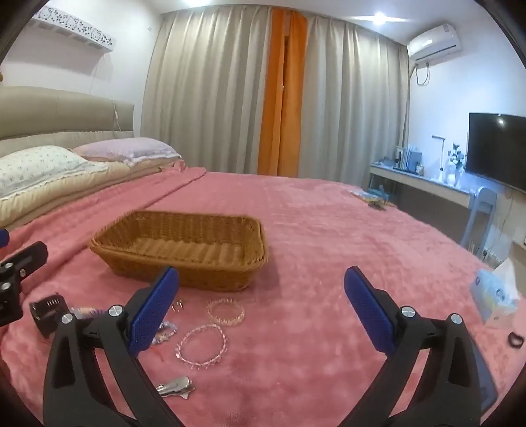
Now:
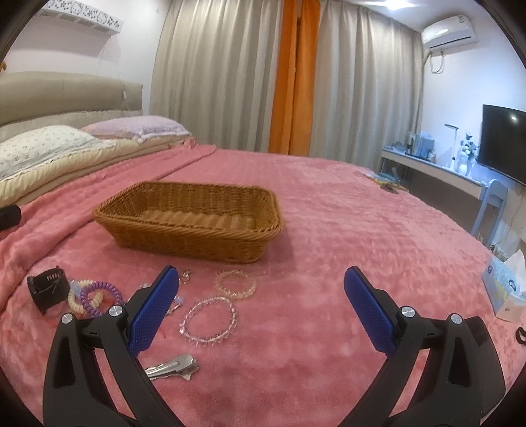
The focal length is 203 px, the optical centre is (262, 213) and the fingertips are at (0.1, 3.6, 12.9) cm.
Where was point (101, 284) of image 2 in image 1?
[100, 312]
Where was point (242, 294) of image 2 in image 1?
[232, 321]
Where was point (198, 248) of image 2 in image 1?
[190, 278]
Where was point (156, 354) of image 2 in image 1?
[156, 377]
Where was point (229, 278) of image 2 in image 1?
[219, 306]
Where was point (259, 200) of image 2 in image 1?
[246, 229]
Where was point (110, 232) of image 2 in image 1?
[106, 261]
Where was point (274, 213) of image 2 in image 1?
[261, 244]
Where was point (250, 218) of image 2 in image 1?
[239, 247]
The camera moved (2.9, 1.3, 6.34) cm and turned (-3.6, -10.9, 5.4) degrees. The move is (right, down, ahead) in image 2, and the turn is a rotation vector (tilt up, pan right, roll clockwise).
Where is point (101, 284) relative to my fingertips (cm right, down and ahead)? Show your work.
Match in image 1: (100, 312)
Lens distortion: too large to triangulate
Depth ~ 16.6 cm
Right of the camera ~ -18.4 cm
Down from the camera ~ 8.2 cm
Offset = (right, down, depth) - fingertips = (-18.4, 8.2, 16.6) - (0.1, 3.6, 12.9) = (-18.5, 4.6, 3.7) cm
Between the fingers? no
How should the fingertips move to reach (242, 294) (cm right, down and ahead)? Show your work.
Match in image 1: (232, 321)
Lens distortion: too large to triangulate
Depth ~ 21.4 cm
Right of the camera ~ -2.3 cm
Down from the camera ~ 9.1 cm
Offset = (right, down, depth) - fingertips = (-2.3, 9.1, 21.4) - (0.1, 3.6, 12.9) = (-2.4, 5.5, 8.5) cm
Between the fingers? no
